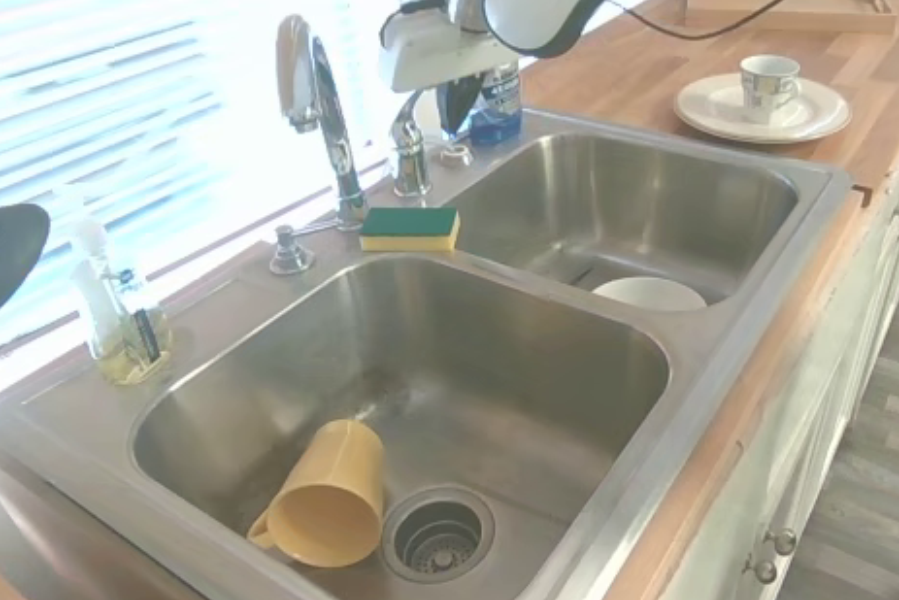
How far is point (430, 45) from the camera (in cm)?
75.7
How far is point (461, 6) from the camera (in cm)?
72.8
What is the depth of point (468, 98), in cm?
86.0
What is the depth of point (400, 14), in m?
0.719
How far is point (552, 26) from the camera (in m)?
0.610
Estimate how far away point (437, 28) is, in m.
0.743
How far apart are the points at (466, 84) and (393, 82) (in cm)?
10.4
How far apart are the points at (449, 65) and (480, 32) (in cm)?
5.0
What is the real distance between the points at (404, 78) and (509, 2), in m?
0.198
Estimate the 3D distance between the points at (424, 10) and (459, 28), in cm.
4.1
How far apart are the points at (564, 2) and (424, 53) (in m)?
0.213
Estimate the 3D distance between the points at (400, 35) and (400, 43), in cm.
0.7
